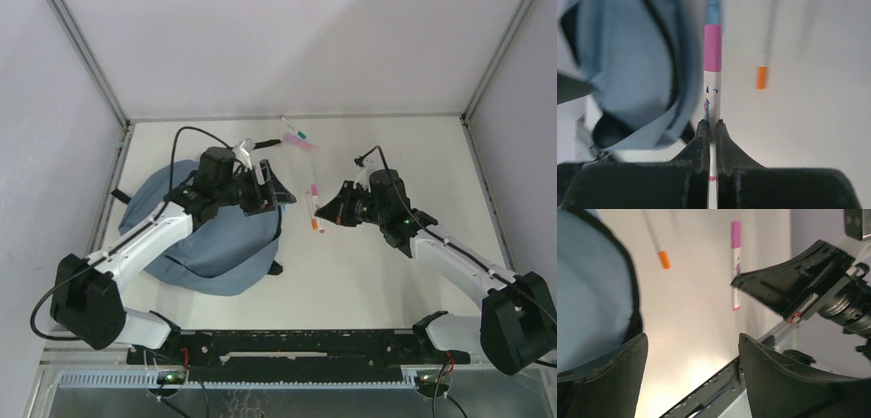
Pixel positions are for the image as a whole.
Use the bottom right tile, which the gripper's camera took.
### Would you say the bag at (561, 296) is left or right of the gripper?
left

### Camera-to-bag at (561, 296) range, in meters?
0.179 m

